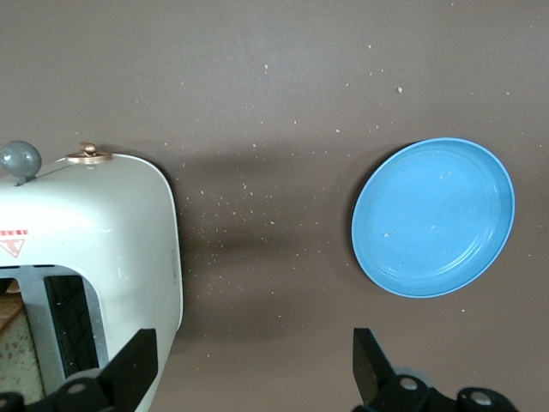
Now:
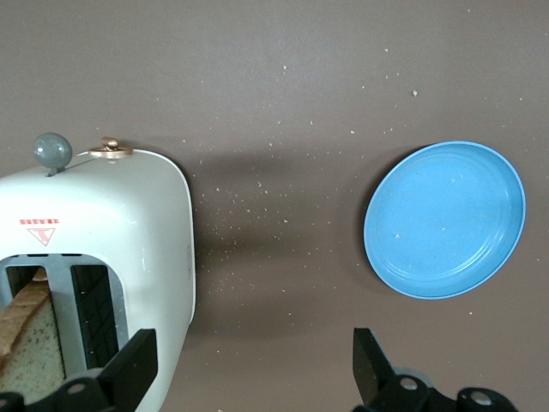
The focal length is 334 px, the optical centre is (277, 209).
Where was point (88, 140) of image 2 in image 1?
[67, 145]
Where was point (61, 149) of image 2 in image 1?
[29, 158]
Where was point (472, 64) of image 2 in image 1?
[457, 59]
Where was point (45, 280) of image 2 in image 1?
[18, 292]
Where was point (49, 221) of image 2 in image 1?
[18, 232]
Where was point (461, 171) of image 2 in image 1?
[449, 167]
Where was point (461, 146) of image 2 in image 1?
[448, 142]
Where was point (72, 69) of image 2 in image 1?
[48, 73]
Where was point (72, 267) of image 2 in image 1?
[46, 278]
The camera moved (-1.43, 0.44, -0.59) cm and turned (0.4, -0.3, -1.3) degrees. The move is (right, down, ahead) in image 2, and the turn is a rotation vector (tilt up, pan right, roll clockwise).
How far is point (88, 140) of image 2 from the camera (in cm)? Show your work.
Match in image 1: (67, 145)
Lens distortion: small
With the camera's turn undone = (67, 145) rotated by (-0.4, 0.3, 1.3) degrees = (71, 143)
Disparity in x = 71 − 88 = -17 px
Pixels from centre = 71 − 277 = -206 px
Depth = (focal length × move right − pixels from centre × move ahead) / disparity = (334 × (-1.43) − (-206) × (-0.59)) / (-17) = (-477.62 − 121.54) / (-17) = -599.16 / (-17) = 35.2 cm
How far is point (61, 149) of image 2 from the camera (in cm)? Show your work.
Match in image 1: (29, 158)
Lens distortion: small
With the camera's turn undone = (29, 158) rotated by (-0.4, 0.3, 1.3) degrees = (33, 155)
Disparity in x = 33 − 61 = -28 px
Pixels from centre = 33 − 277 = -244 px
Depth = (focal length × move right − pixels from centre × move ahead) / disparity = (334 × (-1.43) − (-244) × (-0.59)) / (-28) = (-477.62 − 143.96) / (-28) = -621.58 / (-28) = 22.2 cm
